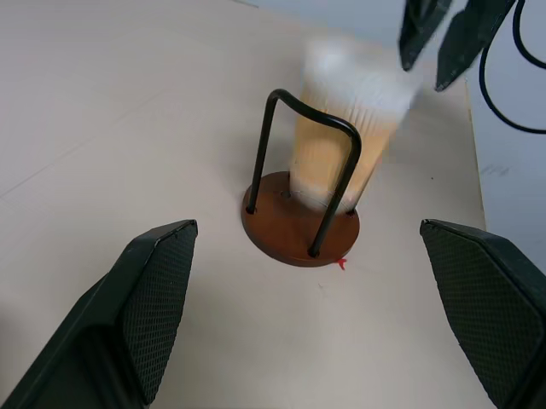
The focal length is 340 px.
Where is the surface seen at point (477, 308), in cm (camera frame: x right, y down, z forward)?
(4.6, 2.3, 7.5)

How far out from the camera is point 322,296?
244 mm

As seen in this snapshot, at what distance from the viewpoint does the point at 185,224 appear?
0.320ft

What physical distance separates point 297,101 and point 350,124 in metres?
0.032

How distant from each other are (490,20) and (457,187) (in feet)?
0.720

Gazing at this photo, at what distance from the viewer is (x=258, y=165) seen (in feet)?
0.801

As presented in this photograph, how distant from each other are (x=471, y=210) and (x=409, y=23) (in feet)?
0.786

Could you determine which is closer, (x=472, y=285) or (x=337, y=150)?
(x=472, y=285)

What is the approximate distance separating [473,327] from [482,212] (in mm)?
312

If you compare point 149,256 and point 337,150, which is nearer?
point 149,256

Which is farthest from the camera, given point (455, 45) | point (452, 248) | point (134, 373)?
point (455, 45)

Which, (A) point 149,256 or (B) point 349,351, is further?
(B) point 349,351

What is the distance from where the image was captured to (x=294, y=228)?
0.271 meters

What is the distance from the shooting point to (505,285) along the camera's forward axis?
0.215 feet

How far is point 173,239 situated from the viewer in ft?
0.279

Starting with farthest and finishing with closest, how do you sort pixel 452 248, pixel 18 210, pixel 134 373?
pixel 18 210
pixel 452 248
pixel 134 373

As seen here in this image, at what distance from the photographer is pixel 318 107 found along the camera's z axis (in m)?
0.207

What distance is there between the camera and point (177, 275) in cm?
8.7

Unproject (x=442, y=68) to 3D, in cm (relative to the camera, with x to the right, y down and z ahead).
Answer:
(9.8, -7.9, 19.1)

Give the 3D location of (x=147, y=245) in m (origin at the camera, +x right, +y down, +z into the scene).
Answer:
(-0.028, 0.009, 0.075)

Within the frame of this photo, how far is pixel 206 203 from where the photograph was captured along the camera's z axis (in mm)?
286

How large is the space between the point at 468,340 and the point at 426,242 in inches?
1.25

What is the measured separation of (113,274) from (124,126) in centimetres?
30.9
